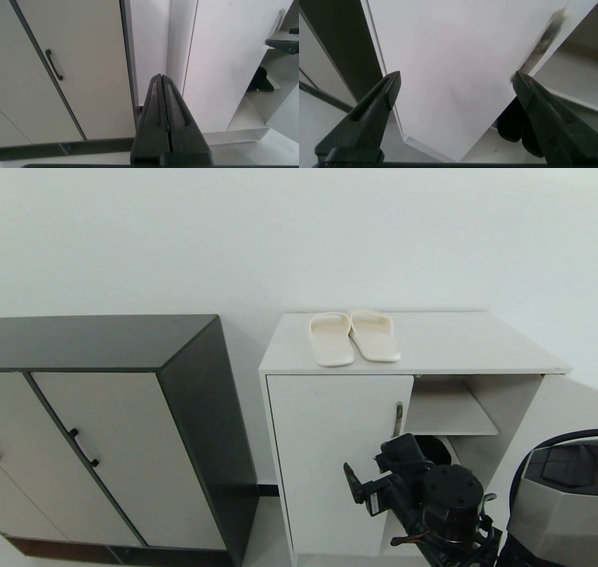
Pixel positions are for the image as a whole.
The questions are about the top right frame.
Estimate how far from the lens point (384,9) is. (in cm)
26.9
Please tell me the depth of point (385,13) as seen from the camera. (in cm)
27.4
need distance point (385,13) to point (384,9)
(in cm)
0.7
